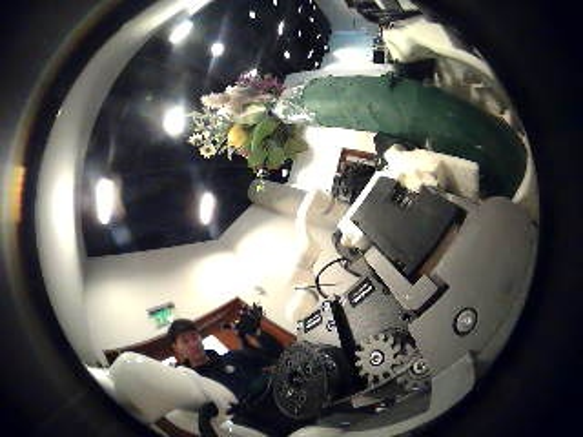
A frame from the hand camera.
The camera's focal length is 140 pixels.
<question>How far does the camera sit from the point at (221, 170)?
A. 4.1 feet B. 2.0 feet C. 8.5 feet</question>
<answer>C</answer>
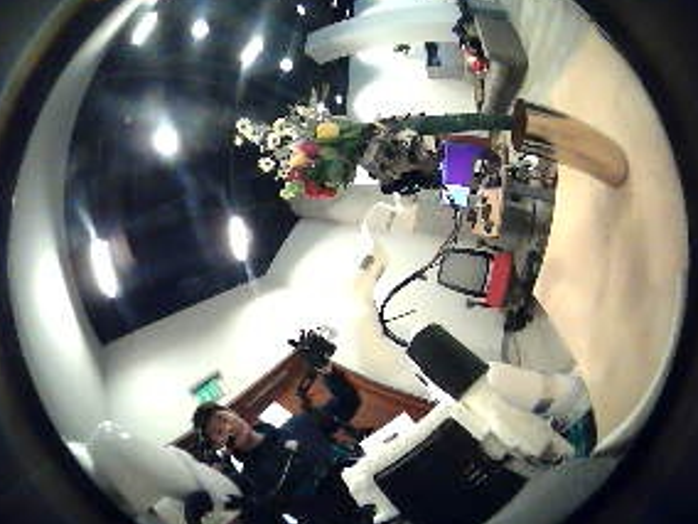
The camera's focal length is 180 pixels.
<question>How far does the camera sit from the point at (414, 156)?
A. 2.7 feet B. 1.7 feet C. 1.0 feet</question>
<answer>C</answer>
